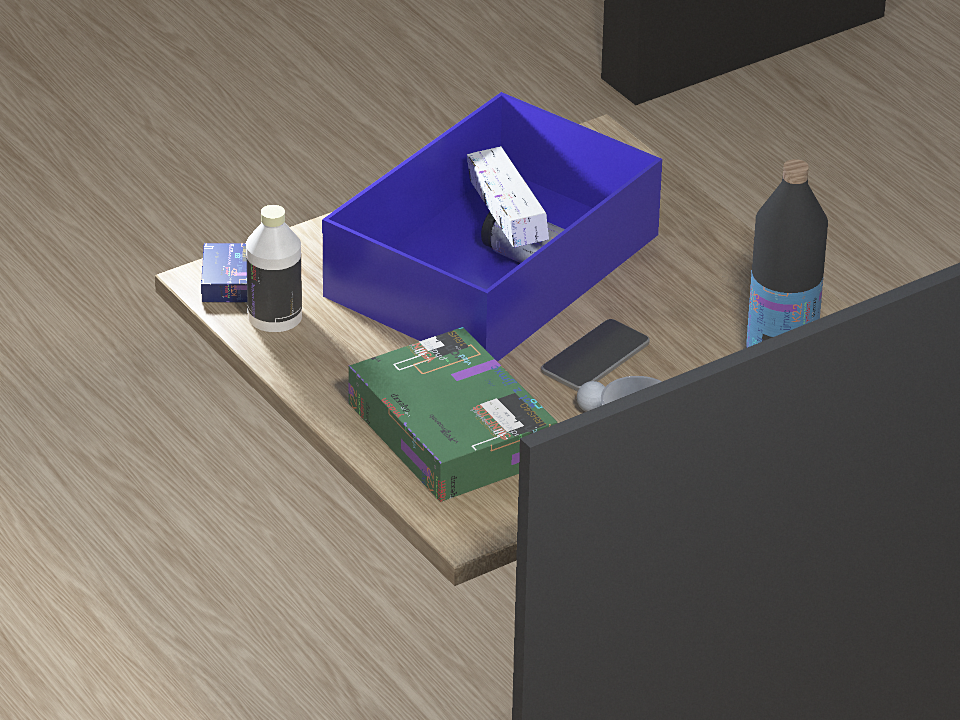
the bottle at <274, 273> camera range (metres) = 4.66
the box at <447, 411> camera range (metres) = 4.49
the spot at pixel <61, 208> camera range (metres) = 6.19
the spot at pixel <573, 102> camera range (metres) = 6.48
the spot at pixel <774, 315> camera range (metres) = 4.55
